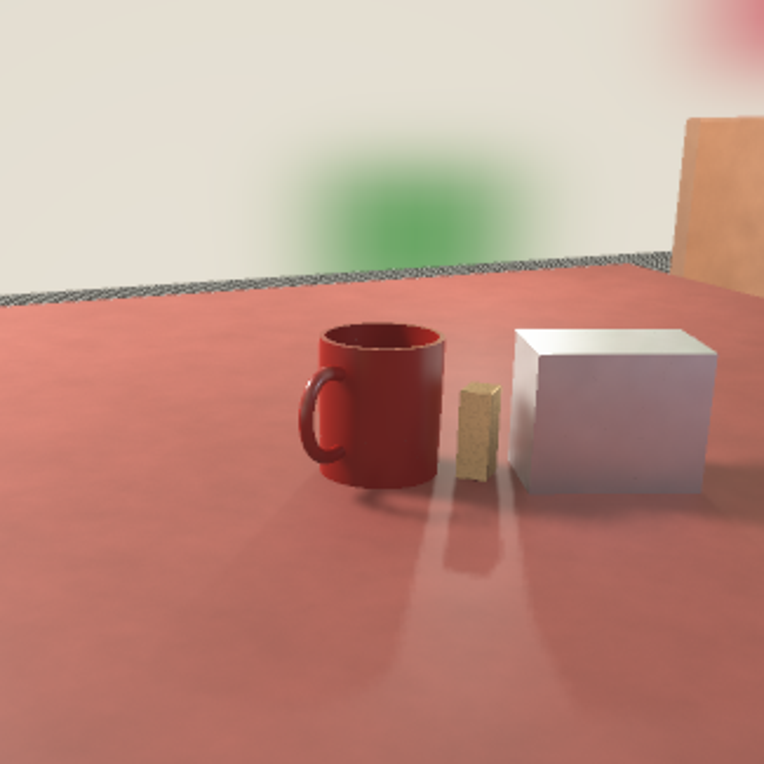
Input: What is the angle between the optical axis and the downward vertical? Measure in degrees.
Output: 75
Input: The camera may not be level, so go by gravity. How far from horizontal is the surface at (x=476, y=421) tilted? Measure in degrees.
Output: 89
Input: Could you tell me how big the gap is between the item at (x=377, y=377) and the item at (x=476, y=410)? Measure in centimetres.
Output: 1.2
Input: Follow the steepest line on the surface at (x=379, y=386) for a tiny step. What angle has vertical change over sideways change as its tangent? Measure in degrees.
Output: 89
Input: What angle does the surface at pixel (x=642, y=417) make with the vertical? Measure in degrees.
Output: 0
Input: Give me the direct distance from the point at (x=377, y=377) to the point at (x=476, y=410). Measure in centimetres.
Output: 7.7
